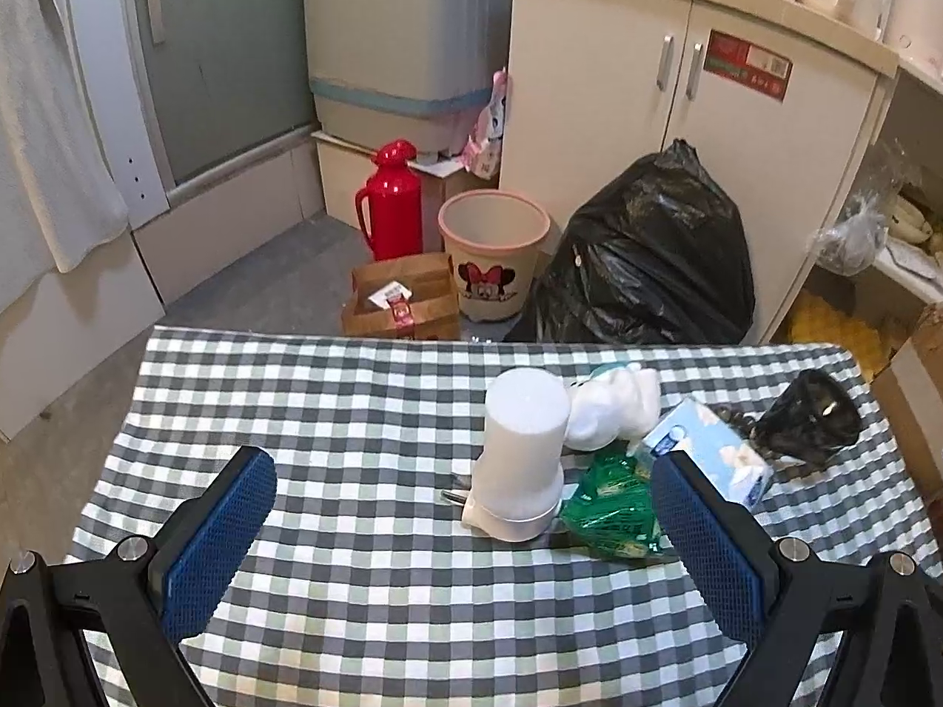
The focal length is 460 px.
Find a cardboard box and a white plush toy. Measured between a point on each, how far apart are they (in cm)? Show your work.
Cardboard box: at (424, 274), depth: about 78.1 cm
White plush toy: at (617, 404), depth: about 22.9 cm
Offset in the image plane: about 19.4 cm
Depth offset = 78.1 - 22.9 = 55.2 cm
Total distance = sqrt(offset in the image plane^2 + depth offset^2) = sqrt(19.4^2 + 55.2^2) = 58.5 cm
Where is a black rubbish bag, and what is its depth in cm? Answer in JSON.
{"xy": [650, 264], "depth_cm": 72.3}
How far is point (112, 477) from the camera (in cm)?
21.0
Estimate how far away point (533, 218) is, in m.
0.976
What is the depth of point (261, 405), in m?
0.259
